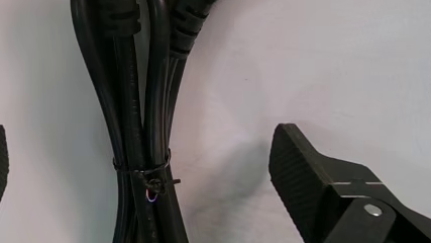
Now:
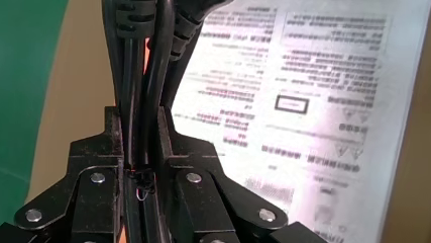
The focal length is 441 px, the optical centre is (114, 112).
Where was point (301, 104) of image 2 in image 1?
out of view
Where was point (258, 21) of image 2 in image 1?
out of view
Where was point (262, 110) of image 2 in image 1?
out of view
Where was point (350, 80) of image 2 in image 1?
out of view
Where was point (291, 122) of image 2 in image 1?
out of view
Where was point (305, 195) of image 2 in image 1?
out of view
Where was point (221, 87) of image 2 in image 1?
out of view
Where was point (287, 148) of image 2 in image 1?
out of view
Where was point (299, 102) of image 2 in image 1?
out of view
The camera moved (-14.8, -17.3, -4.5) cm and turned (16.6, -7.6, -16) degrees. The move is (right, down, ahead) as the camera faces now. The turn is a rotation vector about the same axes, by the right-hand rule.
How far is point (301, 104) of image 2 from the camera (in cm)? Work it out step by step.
Match in image 1: out of view, so can't triangulate
Depth by eye ≈ 30.1 cm
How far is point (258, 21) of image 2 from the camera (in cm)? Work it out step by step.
Match in image 1: out of view, so can't triangulate
Depth by eye ≈ 32.2 cm
